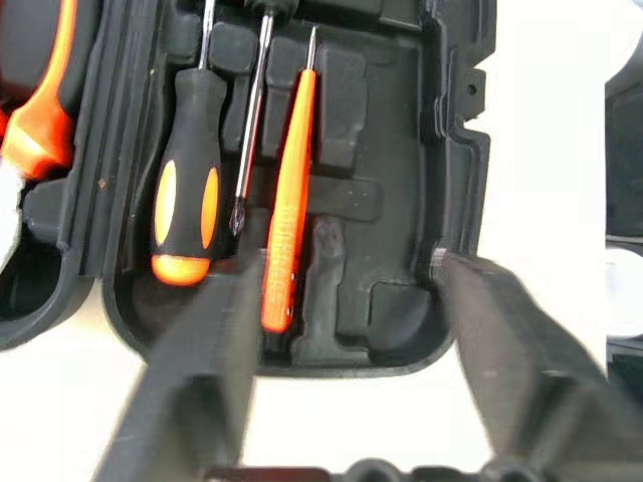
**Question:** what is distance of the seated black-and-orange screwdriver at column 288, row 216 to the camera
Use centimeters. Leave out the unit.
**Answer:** 15

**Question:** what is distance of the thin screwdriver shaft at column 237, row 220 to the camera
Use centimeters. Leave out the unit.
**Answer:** 15

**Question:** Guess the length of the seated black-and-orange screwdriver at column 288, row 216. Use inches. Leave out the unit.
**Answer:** 5

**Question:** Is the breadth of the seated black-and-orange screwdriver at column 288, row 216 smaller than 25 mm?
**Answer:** Yes

